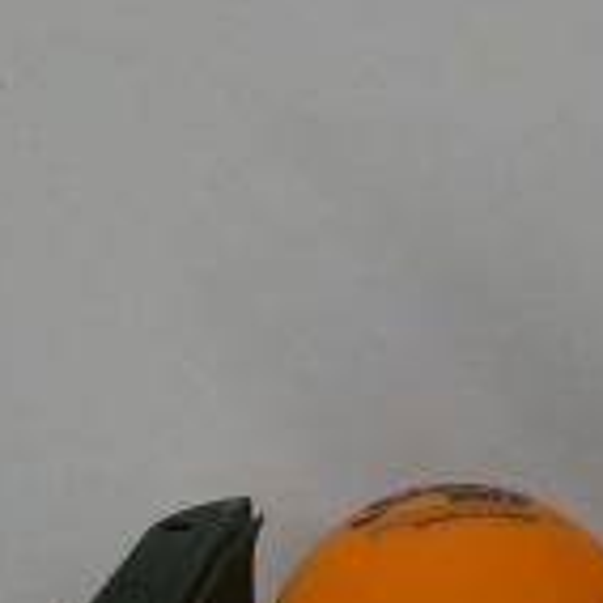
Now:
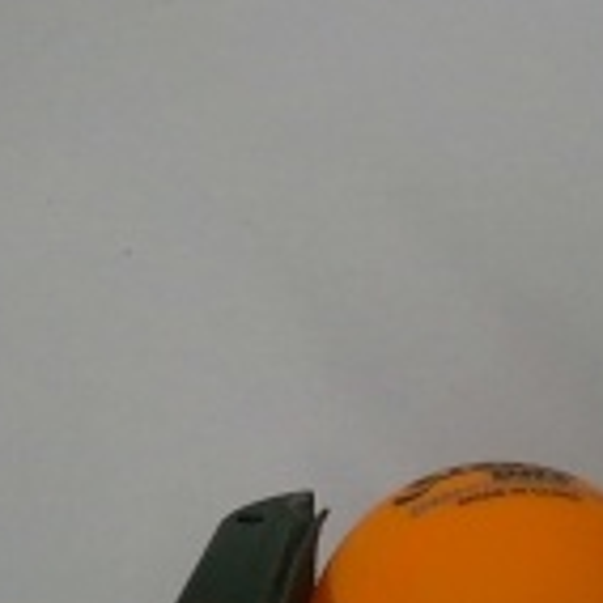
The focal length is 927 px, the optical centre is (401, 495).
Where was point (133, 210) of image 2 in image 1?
[5, 49]
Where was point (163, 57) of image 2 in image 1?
out of view
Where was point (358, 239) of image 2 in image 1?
[242, 73]
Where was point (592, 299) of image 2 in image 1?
[479, 124]
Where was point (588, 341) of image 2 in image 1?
[474, 163]
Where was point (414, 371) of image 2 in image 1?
[298, 195]
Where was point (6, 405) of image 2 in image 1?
out of view
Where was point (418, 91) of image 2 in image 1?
out of view
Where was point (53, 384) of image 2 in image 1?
out of view
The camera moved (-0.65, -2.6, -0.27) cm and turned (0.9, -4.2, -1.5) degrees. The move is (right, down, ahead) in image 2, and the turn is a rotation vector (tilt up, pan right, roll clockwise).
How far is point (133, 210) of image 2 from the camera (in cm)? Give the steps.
Match in image 1: (5, 49)
Lens distortion: small
Corrected for the turn = (5, 49) rotated by (-0.9, 4.2, 1.5) degrees = (97, 70)
Parallax in y = 70 - 210 = -140 px
Pixels from centre = 70 - 495 = -425 px
Depth = (focal length * move down - pixels from centre * move ahead) / parallax = (927 * (-2.6) - (-425) * (-0.27)) / (-140) = (-2410.2 - 114.75) / (-140) = -2524.95 / (-140) = 18.0 cm
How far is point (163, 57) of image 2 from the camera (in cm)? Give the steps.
Match in image 1: out of view, so can't triangulate
Depth by eye ≈ 19.6 cm
